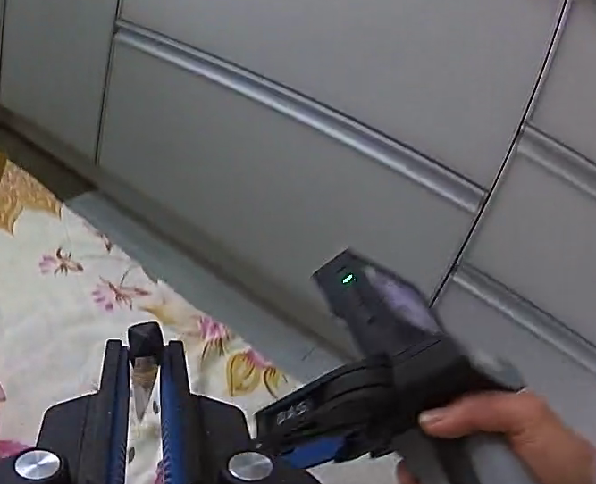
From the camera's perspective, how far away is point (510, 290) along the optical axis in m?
0.772

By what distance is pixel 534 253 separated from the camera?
73.4 cm

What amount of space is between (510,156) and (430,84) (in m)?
0.147

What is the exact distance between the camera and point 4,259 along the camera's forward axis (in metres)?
0.480

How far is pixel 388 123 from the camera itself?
78.0 centimetres

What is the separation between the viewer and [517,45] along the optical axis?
0.649m

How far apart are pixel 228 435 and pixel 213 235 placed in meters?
0.939

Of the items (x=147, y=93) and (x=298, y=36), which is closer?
(x=298, y=36)

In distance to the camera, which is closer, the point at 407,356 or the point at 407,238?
the point at 407,356

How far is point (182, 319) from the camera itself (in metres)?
0.505

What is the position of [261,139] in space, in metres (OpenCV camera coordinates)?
(-0.057, -0.167, 0.893)

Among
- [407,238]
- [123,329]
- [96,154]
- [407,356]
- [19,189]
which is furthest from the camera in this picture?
[96,154]

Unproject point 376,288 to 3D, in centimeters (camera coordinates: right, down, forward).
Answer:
(4.5, 2.6, 30.8)

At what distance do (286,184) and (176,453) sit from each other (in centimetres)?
82.6

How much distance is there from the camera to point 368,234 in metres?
0.858

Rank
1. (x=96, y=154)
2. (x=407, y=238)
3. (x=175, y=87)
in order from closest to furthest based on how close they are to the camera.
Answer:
(x=407, y=238)
(x=175, y=87)
(x=96, y=154)

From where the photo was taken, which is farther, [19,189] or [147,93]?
[147,93]

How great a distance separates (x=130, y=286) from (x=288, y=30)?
0.483 meters

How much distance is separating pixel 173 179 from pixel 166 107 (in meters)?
0.141

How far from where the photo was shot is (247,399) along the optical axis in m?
0.448

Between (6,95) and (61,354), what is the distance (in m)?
1.035

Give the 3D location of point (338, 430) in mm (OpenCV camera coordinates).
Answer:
(24, 96, 274)

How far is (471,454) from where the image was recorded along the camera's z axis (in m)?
0.246
